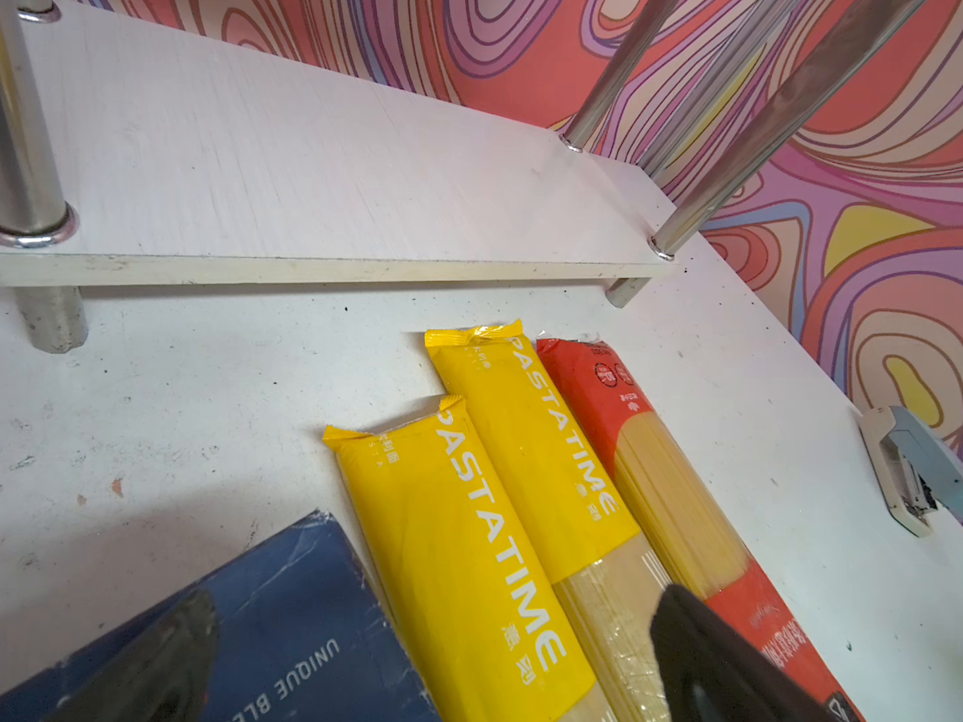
With respect to the gripper tips, the lateral displacement of the yellow bag at (478,614) is two centimetres right.
With respect to the gripper tips, the lateral displacement of the spaghetti box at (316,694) is three centimetres left.
The forward offset of the yellow bag at (478,614) from the gripper's fingertips along the gripper's axis is seven centimetres.
